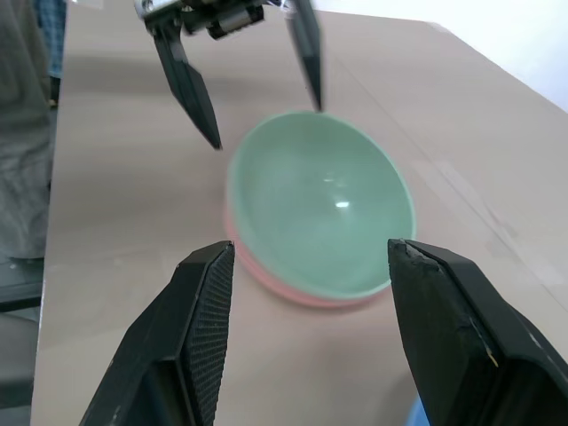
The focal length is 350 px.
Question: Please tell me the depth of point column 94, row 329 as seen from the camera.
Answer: ~21.8 centimetres

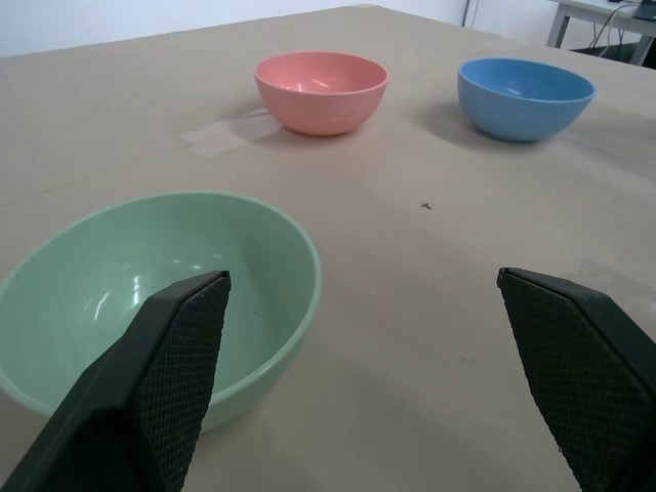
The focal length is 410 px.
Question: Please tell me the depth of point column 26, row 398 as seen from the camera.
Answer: ~12.7 centimetres

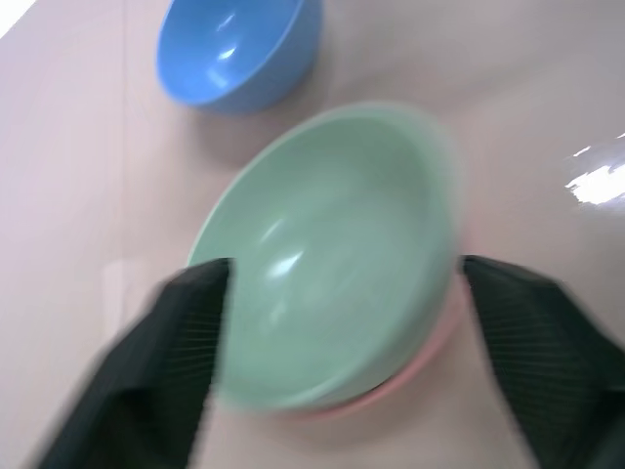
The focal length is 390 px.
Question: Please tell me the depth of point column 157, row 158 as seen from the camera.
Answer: ~36.0 centimetres

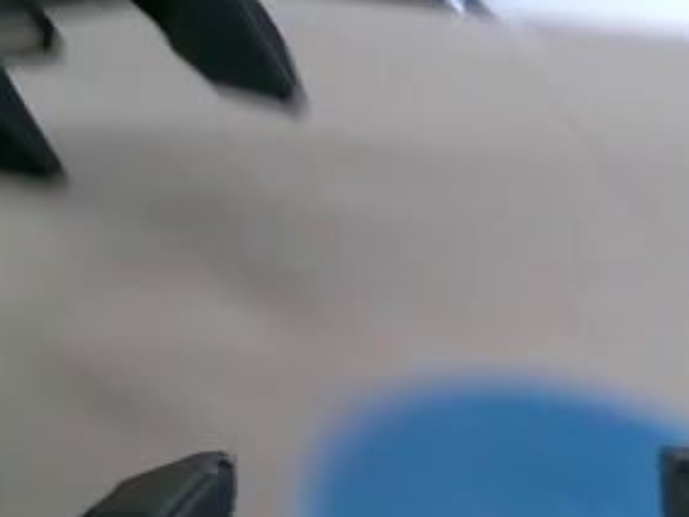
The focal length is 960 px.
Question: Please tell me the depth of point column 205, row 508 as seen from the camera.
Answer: ~8.5 centimetres

